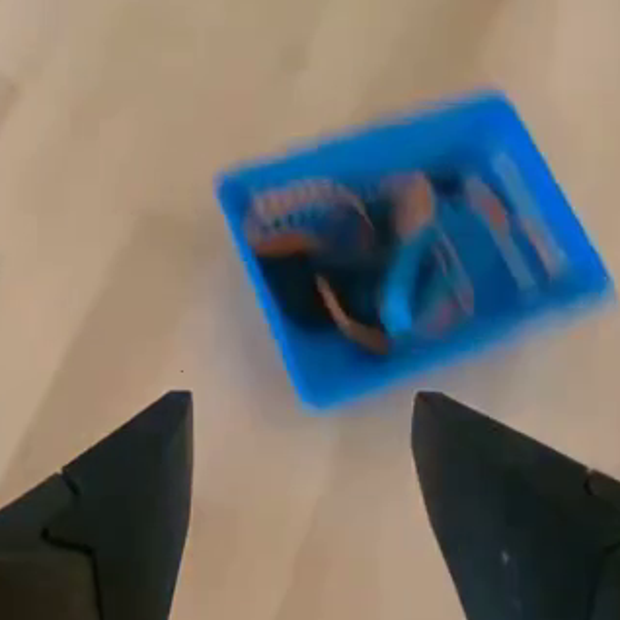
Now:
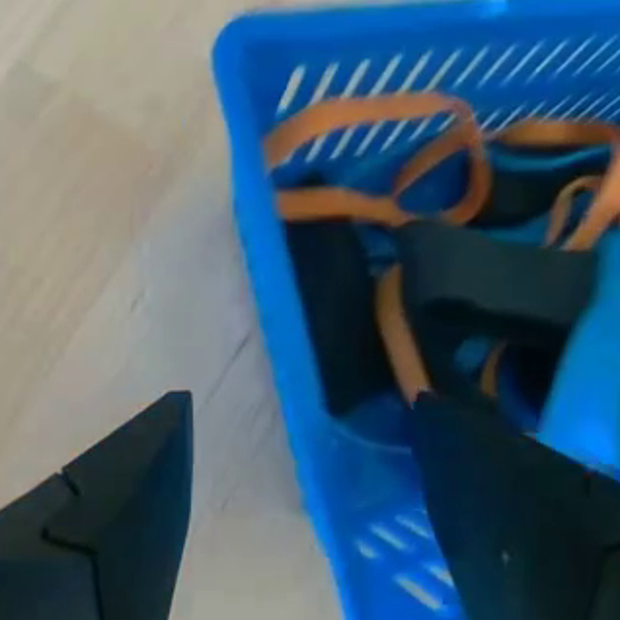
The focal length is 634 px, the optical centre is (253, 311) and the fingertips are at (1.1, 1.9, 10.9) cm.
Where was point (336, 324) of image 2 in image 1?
[299, 293]
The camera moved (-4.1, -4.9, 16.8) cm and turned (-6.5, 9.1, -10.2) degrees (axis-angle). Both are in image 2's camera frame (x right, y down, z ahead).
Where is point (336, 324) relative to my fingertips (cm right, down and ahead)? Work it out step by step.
Same point in image 1: (299, 293)
Lens distortion: small
With the camera's turn undone = (299, 293) rotated by (6.5, -9.1, 10.2) degrees = (207, 220)
Disparity in x = 207 - 336 = -129 px
Pixels from centre = 207 - 253 = -46 px
Depth = (focal length × move right - pixels from centre × move ahead) / disparity = (634 × (-4.1) - (-46) × 16.8) / (-129) = (-2599.4 - (-772.8)) / (-129) = -1826.6 / (-129) = 14.2 cm
Right of the camera = (x - centre x) × depth / focal length = (336 - 253) × 14.2 / 634 = 1.9 cm
Down from the camera = (y - centre y) × depth / focal length = (324 - 311) × 14.2 / 634 = 0.3 cm
From the fingertips = (right, down, depth) - fingertips = (1.9, 0.3, 14.2) - (1.1, 1.9, 10.9) = (0.8, -1.6, 3.3) cm
Between the fingers? no
